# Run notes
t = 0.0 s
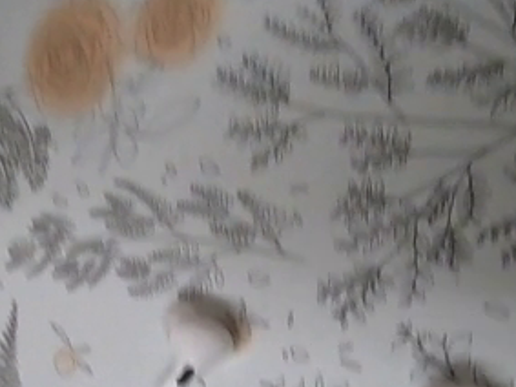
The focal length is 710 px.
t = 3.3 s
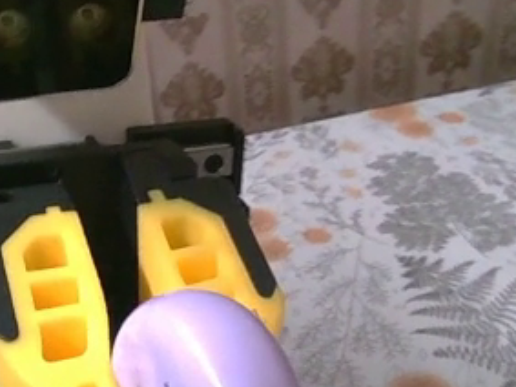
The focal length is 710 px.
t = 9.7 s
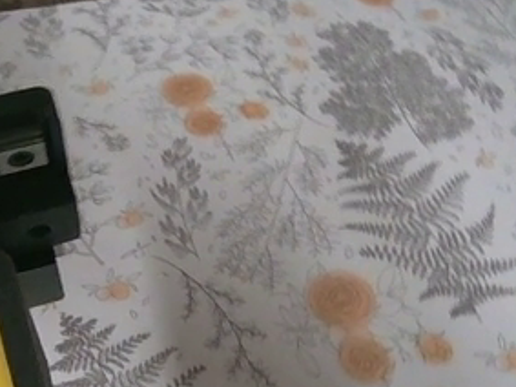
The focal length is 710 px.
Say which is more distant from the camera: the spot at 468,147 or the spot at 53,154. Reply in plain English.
I'd go with the spot at 468,147.
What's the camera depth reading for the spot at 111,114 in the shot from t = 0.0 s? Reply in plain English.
About 23.1 centimeters from the camera.
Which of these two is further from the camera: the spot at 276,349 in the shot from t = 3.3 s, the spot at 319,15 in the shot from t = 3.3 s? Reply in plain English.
It's the spot at 319,15 in the shot from t = 3.3 s.
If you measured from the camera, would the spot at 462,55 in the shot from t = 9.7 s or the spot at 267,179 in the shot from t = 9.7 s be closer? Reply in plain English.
That would be the spot at 267,179 in the shot from t = 9.7 s.
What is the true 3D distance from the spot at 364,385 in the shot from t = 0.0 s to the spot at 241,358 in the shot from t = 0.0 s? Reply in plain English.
Approximately 3.5 centimeters.
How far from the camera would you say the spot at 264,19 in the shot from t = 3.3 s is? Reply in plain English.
75.2 centimeters or so.
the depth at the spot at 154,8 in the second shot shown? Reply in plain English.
About 17.6 centimeters from the camera.
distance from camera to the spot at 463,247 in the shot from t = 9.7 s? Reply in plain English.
Estimated at 45.9 centimeters.
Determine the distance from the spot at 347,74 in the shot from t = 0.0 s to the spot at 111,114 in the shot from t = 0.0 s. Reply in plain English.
Best guess: 7.8 centimeters.
